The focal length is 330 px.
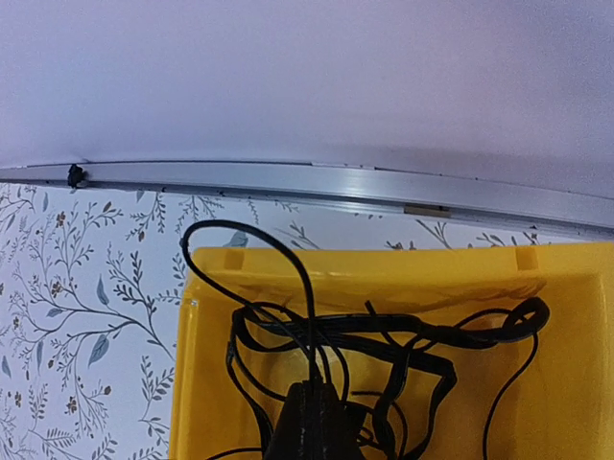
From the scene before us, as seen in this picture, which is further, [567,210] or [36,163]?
[36,163]

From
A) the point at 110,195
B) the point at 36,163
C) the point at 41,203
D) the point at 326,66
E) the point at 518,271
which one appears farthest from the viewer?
the point at 36,163

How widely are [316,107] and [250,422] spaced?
6.76 inches

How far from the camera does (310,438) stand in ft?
0.208

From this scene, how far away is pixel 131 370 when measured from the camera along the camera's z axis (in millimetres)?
184

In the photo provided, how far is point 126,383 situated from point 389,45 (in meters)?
0.249

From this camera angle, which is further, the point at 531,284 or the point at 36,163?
the point at 36,163

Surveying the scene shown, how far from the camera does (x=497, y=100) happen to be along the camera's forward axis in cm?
12.7

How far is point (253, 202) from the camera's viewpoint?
8.10 inches

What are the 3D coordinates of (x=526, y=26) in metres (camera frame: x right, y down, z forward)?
(0.082, -0.076, 0.087)

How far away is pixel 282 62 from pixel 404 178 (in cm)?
10.7

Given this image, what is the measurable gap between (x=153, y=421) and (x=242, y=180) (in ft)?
0.578

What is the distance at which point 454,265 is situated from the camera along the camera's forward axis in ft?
0.276

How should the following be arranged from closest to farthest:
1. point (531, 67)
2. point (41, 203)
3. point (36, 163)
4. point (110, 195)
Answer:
point (531, 67), point (110, 195), point (41, 203), point (36, 163)

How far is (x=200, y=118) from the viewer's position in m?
0.200

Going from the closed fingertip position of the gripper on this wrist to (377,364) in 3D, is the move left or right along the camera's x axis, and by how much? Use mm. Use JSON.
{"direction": "right", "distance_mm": 32}

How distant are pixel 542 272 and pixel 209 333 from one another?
0.132 m

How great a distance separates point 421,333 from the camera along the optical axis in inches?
4.84

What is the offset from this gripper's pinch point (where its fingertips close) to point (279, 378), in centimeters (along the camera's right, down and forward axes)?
(-1.6, 2.5, 6.4)

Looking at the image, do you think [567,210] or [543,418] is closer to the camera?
[543,418]

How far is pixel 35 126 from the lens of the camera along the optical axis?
249mm

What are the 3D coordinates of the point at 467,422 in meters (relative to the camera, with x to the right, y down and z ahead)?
(0.076, 0.092, 0.124)

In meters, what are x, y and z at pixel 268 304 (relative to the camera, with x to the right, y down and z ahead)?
(-0.016, 0.030, 0.128)

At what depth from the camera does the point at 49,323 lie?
0.223 m

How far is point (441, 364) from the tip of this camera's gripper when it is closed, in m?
0.055

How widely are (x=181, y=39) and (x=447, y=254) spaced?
0.150 meters

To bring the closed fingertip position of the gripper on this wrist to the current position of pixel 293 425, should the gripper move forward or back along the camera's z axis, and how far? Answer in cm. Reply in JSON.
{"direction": "back", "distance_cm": 2.6}
